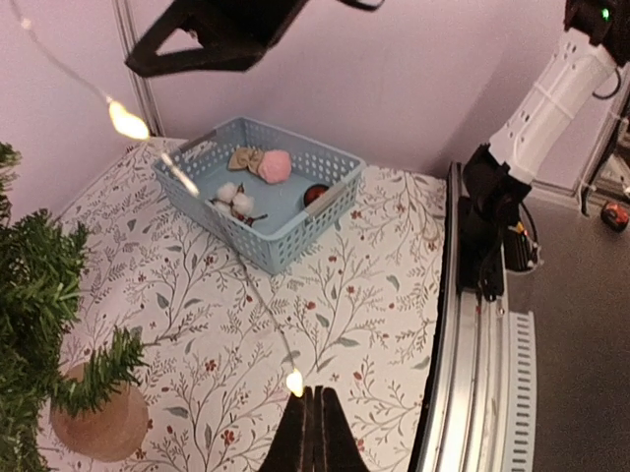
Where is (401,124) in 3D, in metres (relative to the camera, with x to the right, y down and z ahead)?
(0.173, -0.208, 0.614)

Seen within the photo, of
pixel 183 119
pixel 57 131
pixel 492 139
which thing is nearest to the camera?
pixel 492 139

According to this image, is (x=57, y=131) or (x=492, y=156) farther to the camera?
(x=57, y=131)

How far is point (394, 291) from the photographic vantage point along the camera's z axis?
424 mm

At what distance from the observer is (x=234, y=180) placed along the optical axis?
23.54 inches

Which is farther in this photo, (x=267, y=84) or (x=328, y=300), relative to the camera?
(x=267, y=84)

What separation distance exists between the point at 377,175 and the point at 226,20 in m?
0.466

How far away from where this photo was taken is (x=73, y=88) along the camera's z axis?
1.768ft

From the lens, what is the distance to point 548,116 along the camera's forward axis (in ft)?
0.973

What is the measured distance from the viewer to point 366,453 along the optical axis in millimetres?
283

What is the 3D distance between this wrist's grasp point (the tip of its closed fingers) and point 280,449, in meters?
0.033

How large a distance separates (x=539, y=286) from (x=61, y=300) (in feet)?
1.801

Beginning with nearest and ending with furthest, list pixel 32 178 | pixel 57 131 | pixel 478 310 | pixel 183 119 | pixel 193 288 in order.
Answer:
pixel 478 310, pixel 193 288, pixel 32 178, pixel 57 131, pixel 183 119

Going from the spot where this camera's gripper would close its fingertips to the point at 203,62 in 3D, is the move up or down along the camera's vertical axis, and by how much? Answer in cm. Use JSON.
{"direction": "up", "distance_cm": 14.1}

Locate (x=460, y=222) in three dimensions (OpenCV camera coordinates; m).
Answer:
(0.233, -0.014, 0.493)

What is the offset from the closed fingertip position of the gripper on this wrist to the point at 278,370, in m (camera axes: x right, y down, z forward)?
(-0.038, 0.104, 0.260)

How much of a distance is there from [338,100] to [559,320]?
542mm

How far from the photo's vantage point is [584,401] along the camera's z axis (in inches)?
11.08

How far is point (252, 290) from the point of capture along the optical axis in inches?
16.98

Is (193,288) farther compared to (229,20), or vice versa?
(193,288)

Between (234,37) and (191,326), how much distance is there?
1.114ft

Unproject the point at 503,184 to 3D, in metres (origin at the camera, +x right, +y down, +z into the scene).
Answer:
(0.227, -0.056, 0.352)

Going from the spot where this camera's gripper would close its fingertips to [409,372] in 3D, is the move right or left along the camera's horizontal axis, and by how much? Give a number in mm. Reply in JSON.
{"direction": "right", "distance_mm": 109}

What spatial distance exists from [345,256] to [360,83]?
33.5 centimetres

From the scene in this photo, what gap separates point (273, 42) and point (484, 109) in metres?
0.504

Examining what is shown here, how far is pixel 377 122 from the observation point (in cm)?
62.7

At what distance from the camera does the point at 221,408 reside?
0.320m
